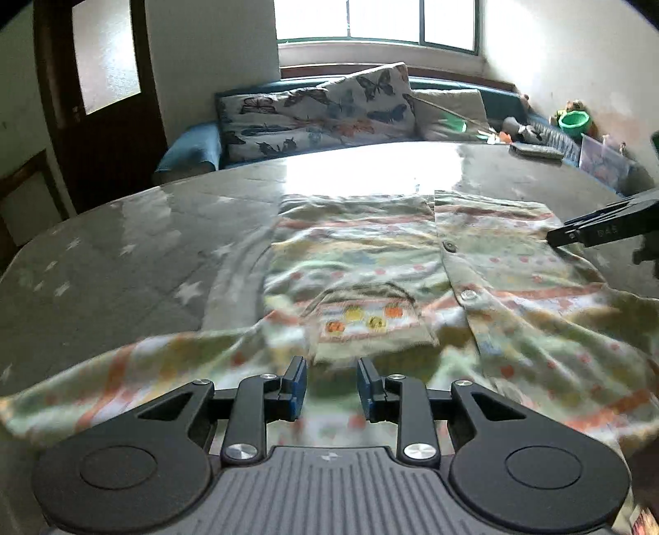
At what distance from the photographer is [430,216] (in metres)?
0.303

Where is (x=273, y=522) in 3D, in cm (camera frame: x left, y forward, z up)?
(1.0, 4.3, -4.2)

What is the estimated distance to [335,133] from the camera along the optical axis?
1.529m

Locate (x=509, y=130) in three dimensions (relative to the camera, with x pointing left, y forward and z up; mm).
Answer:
(-1348, 1765, 1189)

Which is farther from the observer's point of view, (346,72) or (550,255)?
(346,72)

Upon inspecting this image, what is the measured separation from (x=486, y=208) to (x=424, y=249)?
12.8cm

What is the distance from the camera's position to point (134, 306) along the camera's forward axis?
231 mm

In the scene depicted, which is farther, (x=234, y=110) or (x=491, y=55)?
(x=491, y=55)

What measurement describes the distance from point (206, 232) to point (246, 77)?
1749 mm

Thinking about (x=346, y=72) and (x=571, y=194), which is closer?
(x=571, y=194)

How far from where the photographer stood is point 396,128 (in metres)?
1.631

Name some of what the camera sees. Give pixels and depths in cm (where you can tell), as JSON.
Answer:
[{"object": "pale green patterned shirt", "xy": [371, 280], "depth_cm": 24.2}, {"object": "dark wooden door", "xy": [99, 94]}]

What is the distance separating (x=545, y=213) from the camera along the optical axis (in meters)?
0.311

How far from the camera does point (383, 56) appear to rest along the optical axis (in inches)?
79.34

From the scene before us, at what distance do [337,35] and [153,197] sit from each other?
256.5 cm

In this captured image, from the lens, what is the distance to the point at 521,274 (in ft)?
0.783

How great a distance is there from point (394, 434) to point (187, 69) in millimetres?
2037

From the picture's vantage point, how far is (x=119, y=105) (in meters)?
1.441
